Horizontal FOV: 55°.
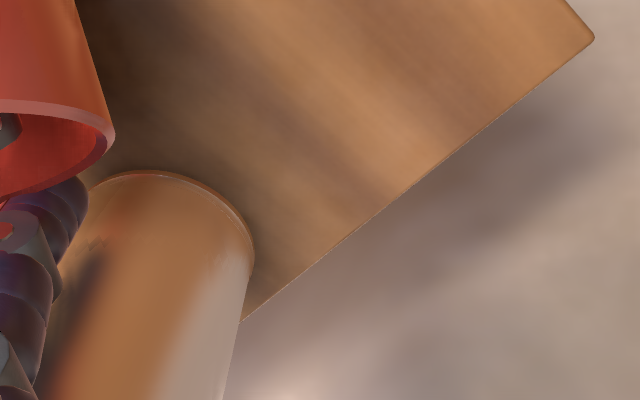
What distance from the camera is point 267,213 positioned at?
0.706 ft

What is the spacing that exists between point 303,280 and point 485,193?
0.507 feet

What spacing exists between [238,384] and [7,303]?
296 mm

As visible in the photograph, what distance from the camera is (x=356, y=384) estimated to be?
0.994 feet

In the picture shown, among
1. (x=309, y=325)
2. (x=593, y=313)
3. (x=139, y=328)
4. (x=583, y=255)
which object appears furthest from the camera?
(x=309, y=325)

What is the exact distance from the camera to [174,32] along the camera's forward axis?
0.587 feet

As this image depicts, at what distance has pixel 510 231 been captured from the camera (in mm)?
283

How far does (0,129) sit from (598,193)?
0.734 feet

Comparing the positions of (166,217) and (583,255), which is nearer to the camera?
(166,217)

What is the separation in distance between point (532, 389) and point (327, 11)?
150 mm

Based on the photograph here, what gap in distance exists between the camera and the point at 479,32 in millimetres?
174

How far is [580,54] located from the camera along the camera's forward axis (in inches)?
12.85

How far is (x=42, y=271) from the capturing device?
0.454ft

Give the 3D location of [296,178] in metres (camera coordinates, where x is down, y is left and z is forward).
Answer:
(-0.007, 0.008, 0.206)

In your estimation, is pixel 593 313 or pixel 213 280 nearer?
pixel 213 280

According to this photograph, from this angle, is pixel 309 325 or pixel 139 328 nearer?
pixel 139 328

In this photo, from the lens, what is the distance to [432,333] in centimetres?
28.2

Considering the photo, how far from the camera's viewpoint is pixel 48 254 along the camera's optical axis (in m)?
0.147

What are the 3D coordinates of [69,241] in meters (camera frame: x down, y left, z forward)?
(0.011, 0.066, 0.160)

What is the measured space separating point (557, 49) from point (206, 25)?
0.101m

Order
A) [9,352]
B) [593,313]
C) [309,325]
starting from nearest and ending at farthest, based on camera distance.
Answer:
[9,352]
[593,313]
[309,325]

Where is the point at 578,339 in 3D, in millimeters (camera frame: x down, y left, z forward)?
(50, -92, 218)

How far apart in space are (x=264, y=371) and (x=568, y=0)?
0.971 ft
